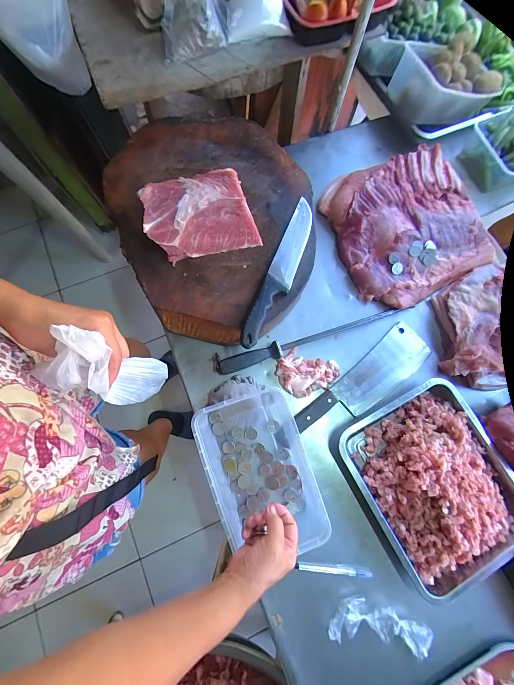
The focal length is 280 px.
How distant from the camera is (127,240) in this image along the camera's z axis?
50.3 centimetres

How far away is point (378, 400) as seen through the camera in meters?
0.554

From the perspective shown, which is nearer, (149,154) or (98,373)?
(98,373)

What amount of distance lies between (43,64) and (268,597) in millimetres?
1088

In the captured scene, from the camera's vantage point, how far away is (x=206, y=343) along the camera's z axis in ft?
1.893

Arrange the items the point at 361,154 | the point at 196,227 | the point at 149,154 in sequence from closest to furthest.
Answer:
the point at 196,227
the point at 149,154
the point at 361,154

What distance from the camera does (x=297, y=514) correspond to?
0.499 m

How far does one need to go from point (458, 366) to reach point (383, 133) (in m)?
0.598

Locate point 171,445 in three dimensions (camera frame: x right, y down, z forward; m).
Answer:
(-0.347, 0.415, 1.112)

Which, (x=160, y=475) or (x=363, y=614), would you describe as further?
(x=160, y=475)

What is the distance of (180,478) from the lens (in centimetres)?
110.9

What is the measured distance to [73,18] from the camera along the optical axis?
55.0 centimetres

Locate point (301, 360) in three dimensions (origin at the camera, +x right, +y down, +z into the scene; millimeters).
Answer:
(91, 36, 564)

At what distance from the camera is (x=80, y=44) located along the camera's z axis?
551 mm

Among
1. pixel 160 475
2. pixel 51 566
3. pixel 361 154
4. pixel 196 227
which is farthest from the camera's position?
pixel 160 475

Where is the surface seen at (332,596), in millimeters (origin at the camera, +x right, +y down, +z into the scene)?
(130, 437, 474)

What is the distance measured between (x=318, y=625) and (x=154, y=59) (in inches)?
42.67

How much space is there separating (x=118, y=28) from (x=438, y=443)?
3.439ft

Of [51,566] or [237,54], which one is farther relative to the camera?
[237,54]

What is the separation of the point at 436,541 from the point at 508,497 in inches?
7.08

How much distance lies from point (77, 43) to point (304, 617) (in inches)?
45.88

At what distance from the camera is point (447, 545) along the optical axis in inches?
17.61

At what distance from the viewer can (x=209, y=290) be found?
19.52 inches
